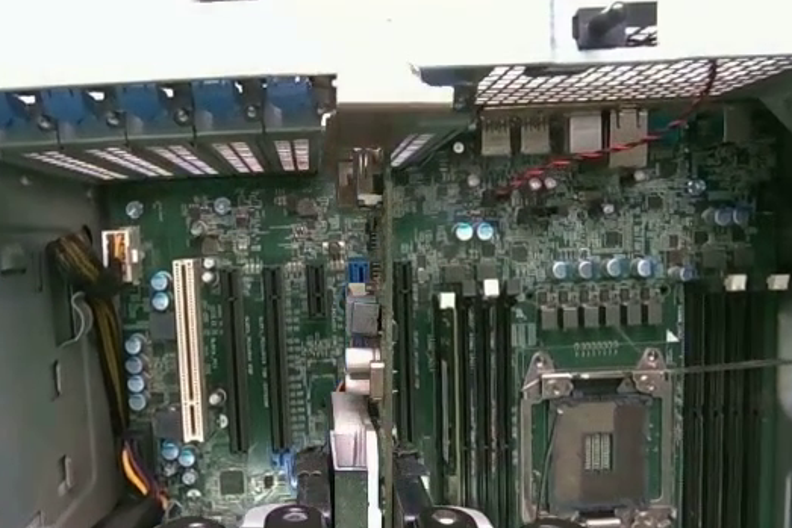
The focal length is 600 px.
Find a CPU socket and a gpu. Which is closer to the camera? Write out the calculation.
CPU socket: pixel (594, 450), depth ≈ 29.4 cm
Gpu: pixel (358, 483), depth ≈ 13.5 cm
Comparison: 13.5 < 29.4
Answer: gpu
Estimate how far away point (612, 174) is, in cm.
28.4
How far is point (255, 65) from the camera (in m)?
0.133
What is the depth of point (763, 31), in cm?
13.5
